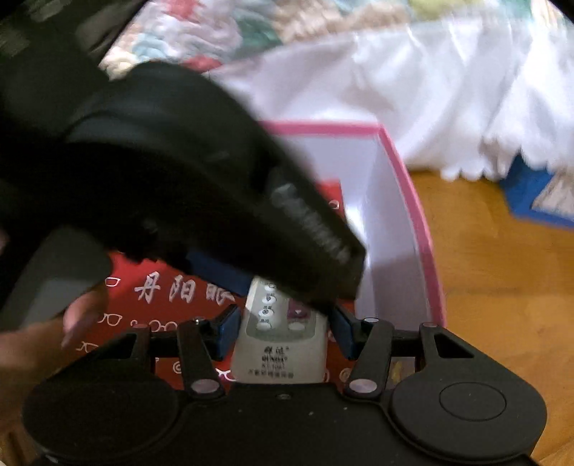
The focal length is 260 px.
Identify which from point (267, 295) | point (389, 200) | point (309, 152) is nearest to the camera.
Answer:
point (267, 295)

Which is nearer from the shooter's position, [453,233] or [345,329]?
[345,329]

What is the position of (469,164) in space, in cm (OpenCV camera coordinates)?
(25.5, -11.3, 28.5)

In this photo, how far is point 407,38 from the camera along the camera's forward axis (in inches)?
7.29

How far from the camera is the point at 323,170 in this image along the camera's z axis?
0.822 ft

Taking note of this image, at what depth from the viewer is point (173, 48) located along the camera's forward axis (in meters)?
0.23

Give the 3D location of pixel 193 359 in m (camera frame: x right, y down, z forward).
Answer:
(-0.025, 0.032, 0.068)

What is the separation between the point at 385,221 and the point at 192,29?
284 millimetres

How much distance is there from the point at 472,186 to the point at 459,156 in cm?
5.1

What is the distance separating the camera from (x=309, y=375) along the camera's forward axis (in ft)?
0.35

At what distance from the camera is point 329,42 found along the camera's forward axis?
0.21m

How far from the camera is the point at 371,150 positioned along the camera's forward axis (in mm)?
225

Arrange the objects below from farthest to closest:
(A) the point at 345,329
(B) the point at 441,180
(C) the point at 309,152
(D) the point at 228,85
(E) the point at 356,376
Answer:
(B) the point at 441,180 → (D) the point at 228,85 → (C) the point at 309,152 → (A) the point at 345,329 → (E) the point at 356,376

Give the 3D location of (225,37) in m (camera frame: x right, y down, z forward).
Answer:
(-0.059, -0.222, 0.215)

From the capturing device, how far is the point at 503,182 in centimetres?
27.2

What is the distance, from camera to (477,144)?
26.2 cm

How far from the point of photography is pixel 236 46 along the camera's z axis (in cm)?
22.5

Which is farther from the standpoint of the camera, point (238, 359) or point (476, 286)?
point (476, 286)

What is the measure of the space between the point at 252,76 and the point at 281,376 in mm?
294

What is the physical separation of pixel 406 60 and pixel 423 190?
0.16 metres

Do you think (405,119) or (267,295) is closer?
(267,295)

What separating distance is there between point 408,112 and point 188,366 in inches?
11.90

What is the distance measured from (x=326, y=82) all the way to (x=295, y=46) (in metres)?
0.06
